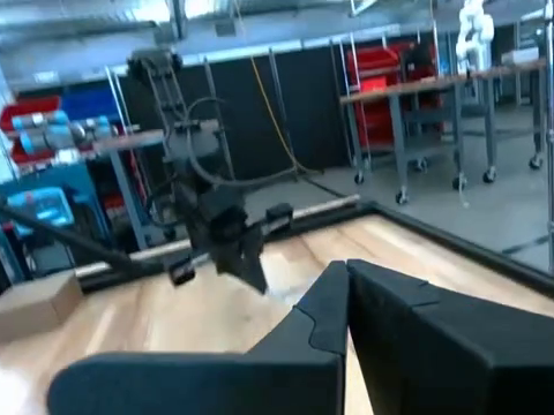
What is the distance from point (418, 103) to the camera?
3.66 m

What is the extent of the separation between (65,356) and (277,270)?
1.042 feet

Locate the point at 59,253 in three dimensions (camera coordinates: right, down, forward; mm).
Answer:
(-1432, 302, 2592)

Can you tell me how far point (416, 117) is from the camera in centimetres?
354.1

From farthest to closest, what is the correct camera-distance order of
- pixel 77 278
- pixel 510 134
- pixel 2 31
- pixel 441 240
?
pixel 2 31, pixel 510 134, pixel 77 278, pixel 441 240

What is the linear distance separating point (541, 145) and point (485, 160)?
0.51 metres

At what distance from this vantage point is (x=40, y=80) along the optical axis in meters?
4.30

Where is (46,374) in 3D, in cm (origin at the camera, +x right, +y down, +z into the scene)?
(-28.2, 20.5, 48.1)

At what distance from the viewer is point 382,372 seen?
0.195 feet

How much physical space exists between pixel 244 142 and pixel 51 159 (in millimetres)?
2233

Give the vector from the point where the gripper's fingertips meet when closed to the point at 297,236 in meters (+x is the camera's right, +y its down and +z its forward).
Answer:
(0.023, 0.041, 0.662)

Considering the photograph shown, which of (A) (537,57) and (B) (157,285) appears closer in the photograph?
(B) (157,285)

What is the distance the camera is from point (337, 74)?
14.953 ft

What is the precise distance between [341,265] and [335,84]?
15.668 feet

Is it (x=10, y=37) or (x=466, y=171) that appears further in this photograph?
(x=10, y=37)

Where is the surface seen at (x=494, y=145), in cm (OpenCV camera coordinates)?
(195.4, -55.6, 317.9)

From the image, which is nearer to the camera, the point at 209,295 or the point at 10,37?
the point at 209,295

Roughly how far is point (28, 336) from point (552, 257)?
1.57m

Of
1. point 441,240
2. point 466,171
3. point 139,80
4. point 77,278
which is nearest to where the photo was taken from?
point 441,240

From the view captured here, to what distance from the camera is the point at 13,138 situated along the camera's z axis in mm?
2549

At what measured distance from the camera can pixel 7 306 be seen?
23.64 inches

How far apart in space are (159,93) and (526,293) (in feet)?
1.96

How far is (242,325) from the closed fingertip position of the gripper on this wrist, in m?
0.41

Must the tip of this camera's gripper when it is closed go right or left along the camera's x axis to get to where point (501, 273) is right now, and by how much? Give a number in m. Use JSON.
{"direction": "right", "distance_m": 0.268}

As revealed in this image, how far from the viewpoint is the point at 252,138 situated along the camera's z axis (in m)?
4.47

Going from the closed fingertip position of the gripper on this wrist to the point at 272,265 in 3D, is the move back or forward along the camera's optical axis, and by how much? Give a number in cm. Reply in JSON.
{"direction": "forward", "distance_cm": 55.0}

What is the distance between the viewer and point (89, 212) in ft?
8.24
